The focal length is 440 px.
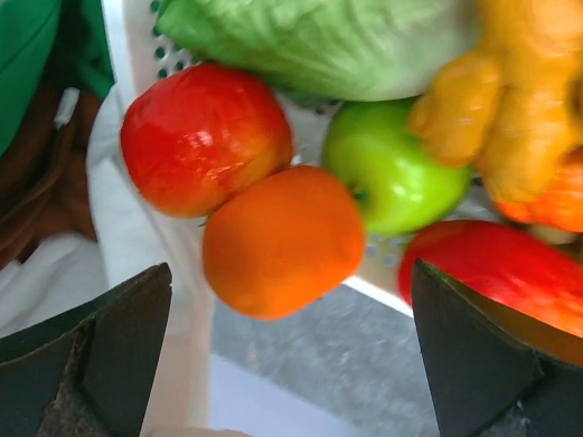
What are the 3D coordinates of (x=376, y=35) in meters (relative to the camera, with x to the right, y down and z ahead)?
(0.029, -0.063, 0.149)

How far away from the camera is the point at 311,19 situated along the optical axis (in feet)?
0.483

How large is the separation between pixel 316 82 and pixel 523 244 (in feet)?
0.378

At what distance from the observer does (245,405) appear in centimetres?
57.8

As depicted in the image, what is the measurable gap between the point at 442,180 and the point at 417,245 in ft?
0.110

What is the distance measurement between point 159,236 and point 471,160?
6.47 inches

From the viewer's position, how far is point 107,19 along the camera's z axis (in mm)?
199

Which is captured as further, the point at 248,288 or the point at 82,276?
the point at 82,276

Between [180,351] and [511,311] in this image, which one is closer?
[511,311]

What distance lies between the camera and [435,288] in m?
0.121

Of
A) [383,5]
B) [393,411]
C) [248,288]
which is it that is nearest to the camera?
[383,5]

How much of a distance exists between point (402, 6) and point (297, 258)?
0.316 ft

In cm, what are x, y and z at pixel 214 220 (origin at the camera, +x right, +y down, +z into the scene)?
(-3.3, 0.1, 18.8)

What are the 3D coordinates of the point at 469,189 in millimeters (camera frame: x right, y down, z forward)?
(84, -14, 207)

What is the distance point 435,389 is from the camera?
0.122 meters

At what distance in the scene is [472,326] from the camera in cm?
9.5

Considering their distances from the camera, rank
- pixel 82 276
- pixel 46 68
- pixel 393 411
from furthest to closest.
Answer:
pixel 393 411
pixel 82 276
pixel 46 68

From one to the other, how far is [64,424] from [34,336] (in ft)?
0.057

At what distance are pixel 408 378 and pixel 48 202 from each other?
36.7 cm

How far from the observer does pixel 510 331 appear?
0.278ft

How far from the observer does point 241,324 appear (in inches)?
19.36

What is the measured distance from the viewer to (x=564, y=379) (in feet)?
0.205

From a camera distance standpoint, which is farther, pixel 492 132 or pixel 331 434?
pixel 331 434
